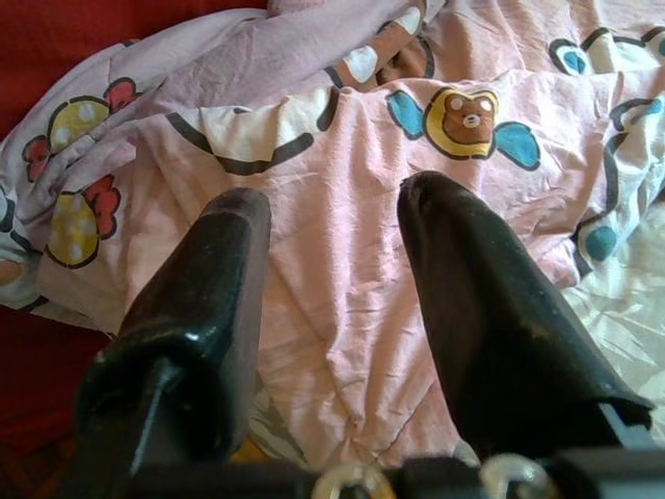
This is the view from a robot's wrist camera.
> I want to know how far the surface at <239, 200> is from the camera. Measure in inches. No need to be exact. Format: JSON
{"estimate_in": 3}
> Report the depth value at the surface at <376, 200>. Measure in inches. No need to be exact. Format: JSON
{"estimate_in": 12}
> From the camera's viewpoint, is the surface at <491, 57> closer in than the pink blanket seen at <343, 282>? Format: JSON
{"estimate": false}
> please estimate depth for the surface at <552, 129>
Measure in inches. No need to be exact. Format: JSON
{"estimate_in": 14}
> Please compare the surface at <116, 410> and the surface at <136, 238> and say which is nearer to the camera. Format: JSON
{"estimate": "surface at <116, 410>"}
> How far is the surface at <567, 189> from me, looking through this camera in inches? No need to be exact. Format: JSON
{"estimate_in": 13}
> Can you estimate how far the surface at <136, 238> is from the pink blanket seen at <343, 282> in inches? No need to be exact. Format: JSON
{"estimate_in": 7}
